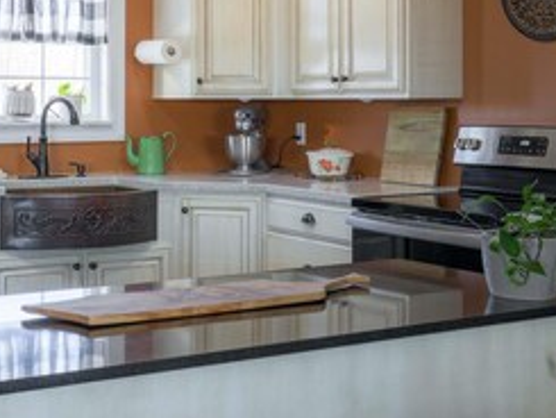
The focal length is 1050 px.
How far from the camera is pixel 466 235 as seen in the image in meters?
3.64

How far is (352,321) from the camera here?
1980 millimetres

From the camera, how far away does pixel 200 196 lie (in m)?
4.80

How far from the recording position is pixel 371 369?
195 centimetres

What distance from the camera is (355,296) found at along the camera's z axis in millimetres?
2213

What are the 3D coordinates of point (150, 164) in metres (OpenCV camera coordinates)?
(-0.64, -0.22, 5.23)

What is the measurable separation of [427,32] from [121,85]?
1660mm

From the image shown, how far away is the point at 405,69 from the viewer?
4501 mm

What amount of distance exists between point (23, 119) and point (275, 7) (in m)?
1.34

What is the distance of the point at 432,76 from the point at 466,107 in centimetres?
22

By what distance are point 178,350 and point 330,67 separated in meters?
3.28

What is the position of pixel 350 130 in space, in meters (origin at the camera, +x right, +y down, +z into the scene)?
(0.36, -0.39, 5.26)

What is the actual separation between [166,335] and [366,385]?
0.38 metres

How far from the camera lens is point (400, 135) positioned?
489 cm

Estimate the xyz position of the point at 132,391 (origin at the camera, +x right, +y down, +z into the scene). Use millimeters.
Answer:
(-232, 288, 1689)

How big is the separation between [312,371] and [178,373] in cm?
26

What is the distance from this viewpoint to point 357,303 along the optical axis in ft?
7.04

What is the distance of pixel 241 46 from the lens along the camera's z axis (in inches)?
200
